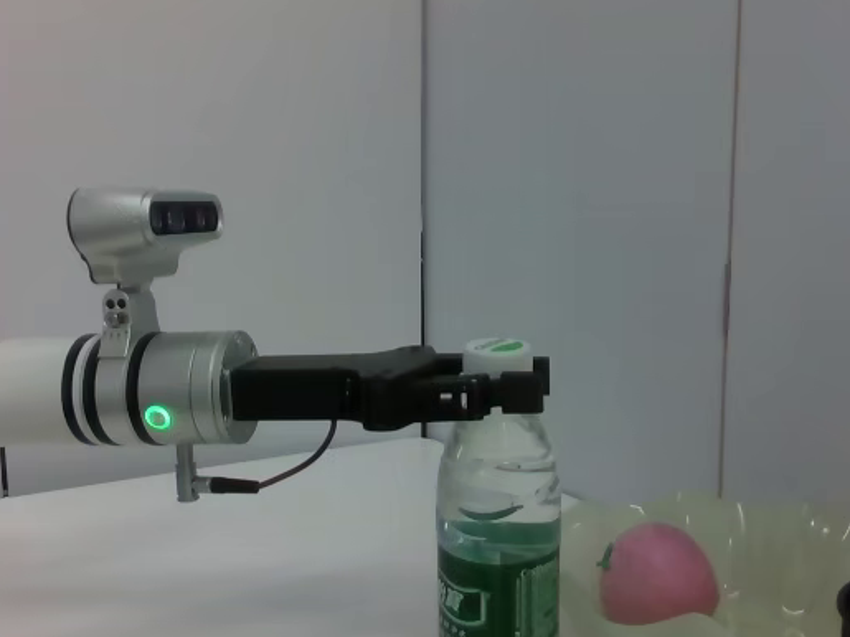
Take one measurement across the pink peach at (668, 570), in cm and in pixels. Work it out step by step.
True span ~ 6.2 cm
Opposite edges: (599, 580), (710, 564)
Span in pixels = sqrt((710 - 599)**2 + (580 - 564)**2) = 112 px
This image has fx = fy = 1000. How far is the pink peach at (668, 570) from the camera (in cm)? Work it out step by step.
Distance from the camera = focal length * true span / span in pixels = 1000 * 6.2 / 112 = 55.4 cm
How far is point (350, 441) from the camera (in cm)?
102.1
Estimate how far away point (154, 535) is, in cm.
75.5
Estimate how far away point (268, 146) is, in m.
0.931
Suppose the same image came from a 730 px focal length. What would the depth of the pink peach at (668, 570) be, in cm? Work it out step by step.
Distance from the camera = focal length * true span / span in pixels = 730 * 6.2 / 112 = 40.4 cm
